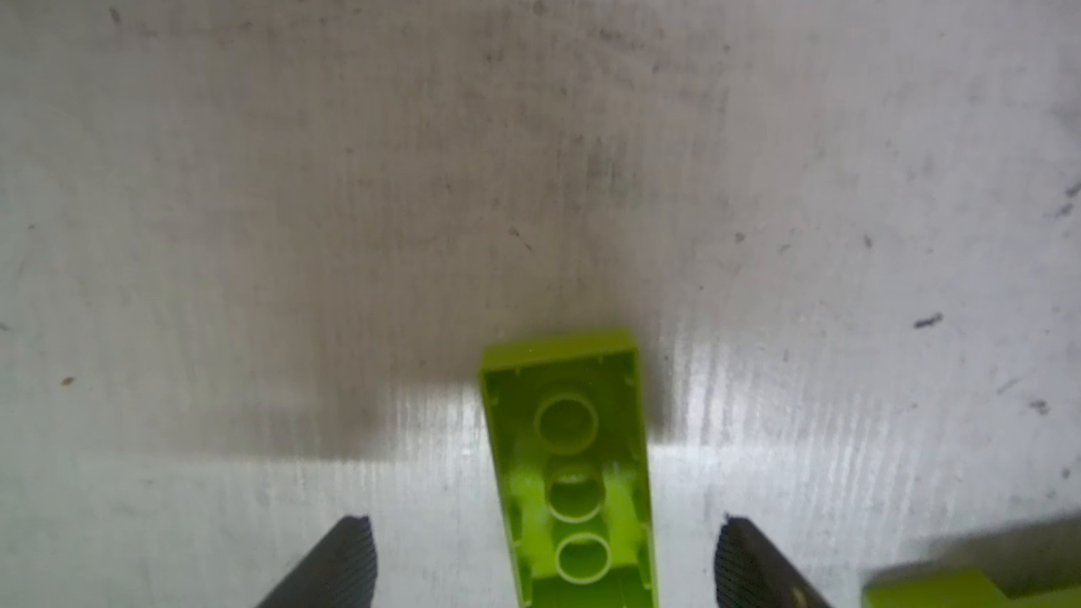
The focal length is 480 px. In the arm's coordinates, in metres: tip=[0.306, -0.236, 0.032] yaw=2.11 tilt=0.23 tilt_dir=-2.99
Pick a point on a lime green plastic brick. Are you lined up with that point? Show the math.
Lime green plastic brick: pixel (566, 483)
Going straight down, the gripper lands at: (541, 512)
Error right in the picture ≈ 0.005 m
Error up in the picture ≈ 0.007 m
Picture right, in the arm's axes = (cos(yaw), sin(yaw)) = (cos(2.11), sin(2.11)) = (-0.513, 0.858)
Picture up, in the arm's axes = (-sin(yaw), cos(yaw)) = (-0.858, -0.513)
Move = error right × picture right + error up × picture up = 0.005 × (-0.513, 0.858) + 0.007 × (-0.858, -0.513) = (-0.009, 0.001) m
Goal = tip + move = (0.306, -0.236) + (-0.009, 0.001) = (0.297, -0.235) m
Length of the move = √((-0.009)² + 0.001²) = 0.009 m
Lined up (within 0.02 m)? 0.009 < 0.02, so yes
